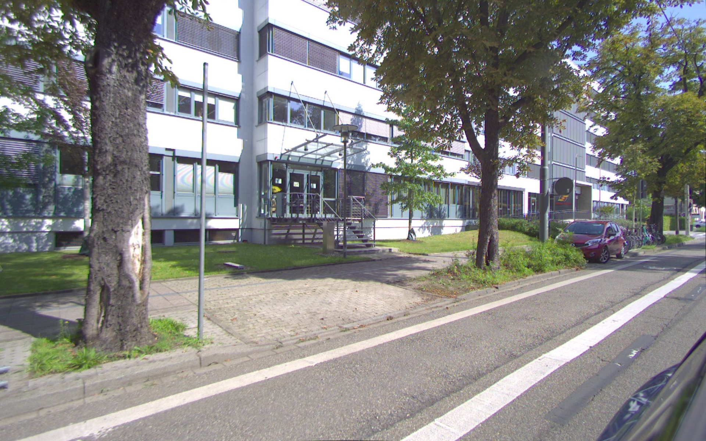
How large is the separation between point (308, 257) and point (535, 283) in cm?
673

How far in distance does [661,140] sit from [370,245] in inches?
805

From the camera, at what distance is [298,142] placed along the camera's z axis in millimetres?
17829

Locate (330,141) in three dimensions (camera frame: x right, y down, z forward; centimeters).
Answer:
(-93, -378, 1911)

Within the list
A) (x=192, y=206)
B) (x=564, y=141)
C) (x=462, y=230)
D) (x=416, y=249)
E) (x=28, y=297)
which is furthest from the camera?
(x=564, y=141)

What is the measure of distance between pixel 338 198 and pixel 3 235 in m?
13.4

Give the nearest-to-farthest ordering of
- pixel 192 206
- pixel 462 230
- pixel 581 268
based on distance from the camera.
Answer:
pixel 581 268 < pixel 192 206 < pixel 462 230

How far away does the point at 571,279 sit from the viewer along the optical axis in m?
8.98

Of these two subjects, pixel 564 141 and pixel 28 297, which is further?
pixel 564 141

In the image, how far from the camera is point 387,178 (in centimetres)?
2207

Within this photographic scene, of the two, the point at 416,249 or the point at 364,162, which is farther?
the point at 364,162

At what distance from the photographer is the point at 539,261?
10.1m

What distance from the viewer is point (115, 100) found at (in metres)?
3.92

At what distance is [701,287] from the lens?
25.3 feet

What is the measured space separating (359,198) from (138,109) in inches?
663

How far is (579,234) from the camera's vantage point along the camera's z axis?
1351 centimetres

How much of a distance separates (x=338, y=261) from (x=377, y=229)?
1033 cm

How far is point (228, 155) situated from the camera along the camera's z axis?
17.3 m

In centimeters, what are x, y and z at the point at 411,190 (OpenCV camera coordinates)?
(322, -125, 1868)

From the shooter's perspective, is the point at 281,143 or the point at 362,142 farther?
the point at 362,142

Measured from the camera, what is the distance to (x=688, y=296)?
6.86 metres

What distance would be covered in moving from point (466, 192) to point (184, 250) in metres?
20.7

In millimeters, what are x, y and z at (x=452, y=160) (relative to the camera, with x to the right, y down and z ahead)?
(7526, -3847, 26255)
